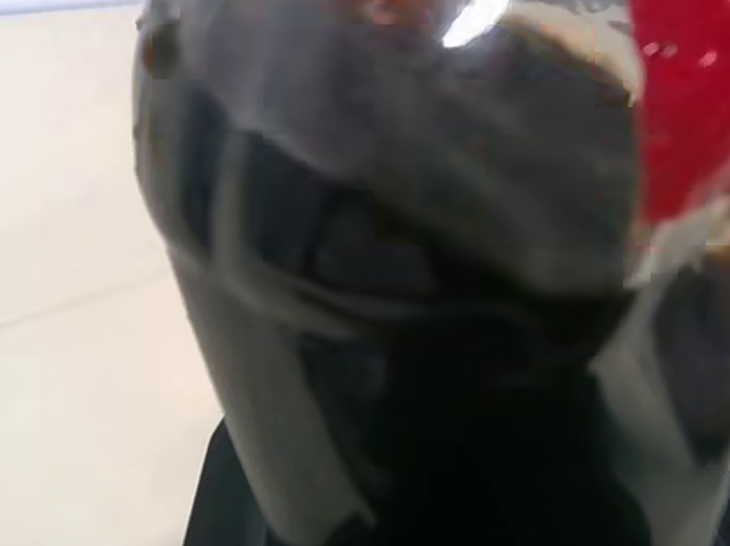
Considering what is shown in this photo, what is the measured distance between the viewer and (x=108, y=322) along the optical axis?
0.237 metres

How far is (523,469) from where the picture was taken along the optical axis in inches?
2.85

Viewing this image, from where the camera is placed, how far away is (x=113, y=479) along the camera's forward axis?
188 millimetres

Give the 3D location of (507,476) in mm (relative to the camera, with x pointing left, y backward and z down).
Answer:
(-14, -71, 20)

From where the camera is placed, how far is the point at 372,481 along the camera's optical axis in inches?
2.75

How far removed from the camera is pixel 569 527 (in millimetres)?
68

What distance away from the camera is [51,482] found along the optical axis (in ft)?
0.609

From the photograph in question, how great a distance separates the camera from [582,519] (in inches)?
2.71

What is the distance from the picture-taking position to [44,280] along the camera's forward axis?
0.252 metres

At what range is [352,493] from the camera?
69 millimetres
